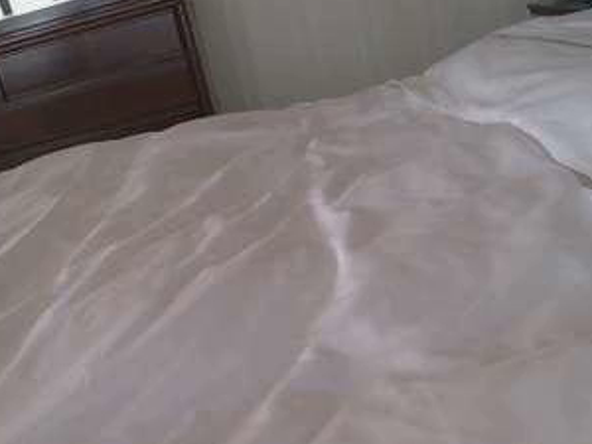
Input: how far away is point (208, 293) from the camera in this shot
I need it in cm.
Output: That's 65.2 cm.
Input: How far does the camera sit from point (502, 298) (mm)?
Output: Looks like 531 mm.
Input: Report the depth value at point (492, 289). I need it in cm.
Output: Approximately 54.7 cm.
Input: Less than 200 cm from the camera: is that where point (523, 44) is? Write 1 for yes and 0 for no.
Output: 1
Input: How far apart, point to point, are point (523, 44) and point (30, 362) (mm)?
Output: About 883 mm.
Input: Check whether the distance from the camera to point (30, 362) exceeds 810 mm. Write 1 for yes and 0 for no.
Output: 0
